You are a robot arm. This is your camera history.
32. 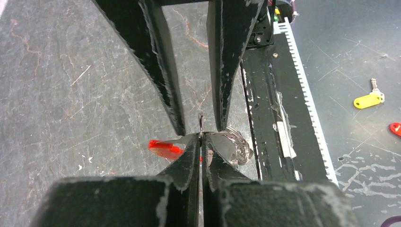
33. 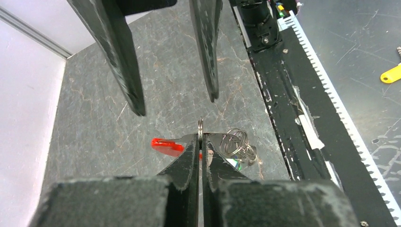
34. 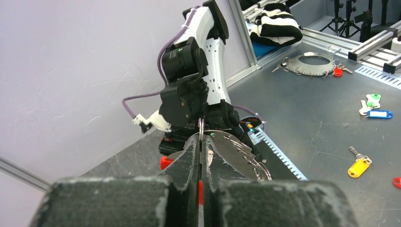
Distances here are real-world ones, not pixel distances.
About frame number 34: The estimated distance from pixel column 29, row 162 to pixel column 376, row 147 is 1113 mm.
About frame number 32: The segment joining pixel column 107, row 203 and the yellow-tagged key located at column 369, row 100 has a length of 488 mm.
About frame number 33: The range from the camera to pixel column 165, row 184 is 35 mm.
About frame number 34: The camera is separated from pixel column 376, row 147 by 444 mm.
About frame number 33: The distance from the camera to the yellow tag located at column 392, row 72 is 358 mm.
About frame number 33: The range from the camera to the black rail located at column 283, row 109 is 418 mm.
